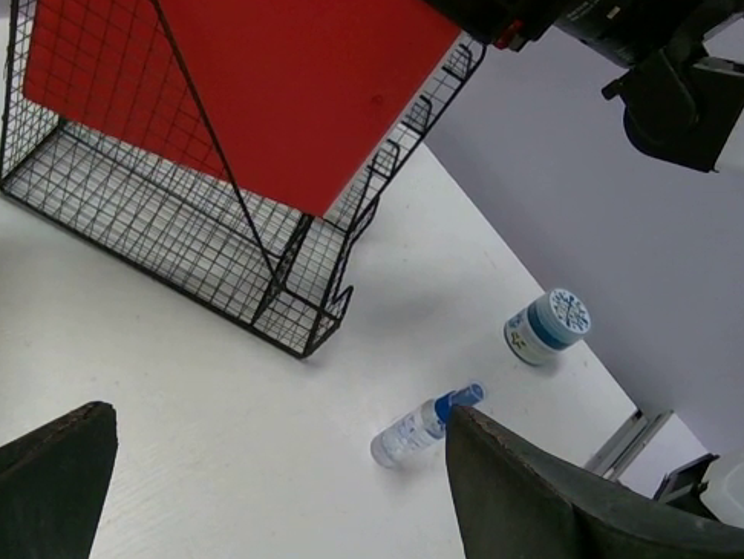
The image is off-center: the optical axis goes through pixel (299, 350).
Relative to the gripper's fingertips, what are the x, y and z of the bottle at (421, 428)? Camera axes x right, y down, z forward; units millimeters.
Answer:
(104, 46, 334)
hey, could you tell me where the red folder is compared to the gripper's fingertips? i'd like x, y, z in millimeters, with the camera's axes being x right, y down, z forward.
Answer:
(9, -205, 245)
